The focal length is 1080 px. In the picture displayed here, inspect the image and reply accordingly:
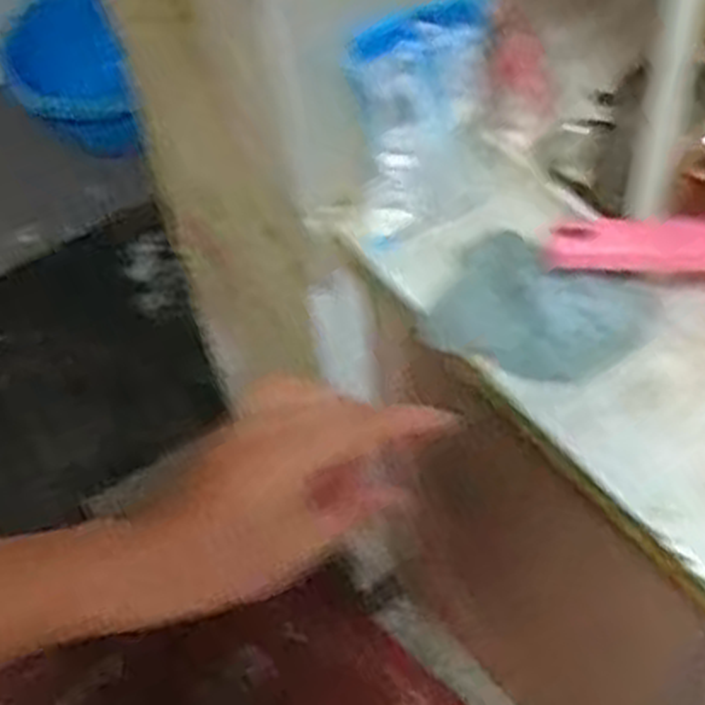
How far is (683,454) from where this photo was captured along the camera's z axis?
2.215 ft

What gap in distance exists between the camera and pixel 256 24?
825 mm

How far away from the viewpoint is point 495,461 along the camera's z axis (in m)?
1.208

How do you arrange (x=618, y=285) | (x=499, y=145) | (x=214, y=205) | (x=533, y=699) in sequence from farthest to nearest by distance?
(x=533, y=699) → (x=214, y=205) → (x=499, y=145) → (x=618, y=285)

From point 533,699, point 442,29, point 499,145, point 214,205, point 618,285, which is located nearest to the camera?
point 618,285

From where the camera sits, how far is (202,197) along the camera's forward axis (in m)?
1.033

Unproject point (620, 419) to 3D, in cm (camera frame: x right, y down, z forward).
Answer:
(17.6, 4.4, 70.5)

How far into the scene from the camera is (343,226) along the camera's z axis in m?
0.822

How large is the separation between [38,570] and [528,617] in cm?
91.0

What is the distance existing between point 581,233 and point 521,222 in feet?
0.508

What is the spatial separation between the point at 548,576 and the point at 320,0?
0.706 meters

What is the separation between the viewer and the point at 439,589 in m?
1.269

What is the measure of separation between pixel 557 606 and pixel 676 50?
2.507 feet

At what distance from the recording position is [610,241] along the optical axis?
0.660 metres

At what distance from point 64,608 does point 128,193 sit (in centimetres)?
158.8

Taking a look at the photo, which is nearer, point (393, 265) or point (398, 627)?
point (393, 265)

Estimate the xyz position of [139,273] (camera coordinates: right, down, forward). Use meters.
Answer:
(-0.345, -0.126, 1.770)

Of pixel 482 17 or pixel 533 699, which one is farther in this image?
pixel 533 699

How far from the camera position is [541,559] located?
3.993 feet

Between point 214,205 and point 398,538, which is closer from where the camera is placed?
point 214,205

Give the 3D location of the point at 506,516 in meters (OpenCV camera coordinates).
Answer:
(0.175, 0.187, 1.219)

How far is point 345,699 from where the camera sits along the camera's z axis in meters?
1.278

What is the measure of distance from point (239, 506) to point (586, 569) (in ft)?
2.786
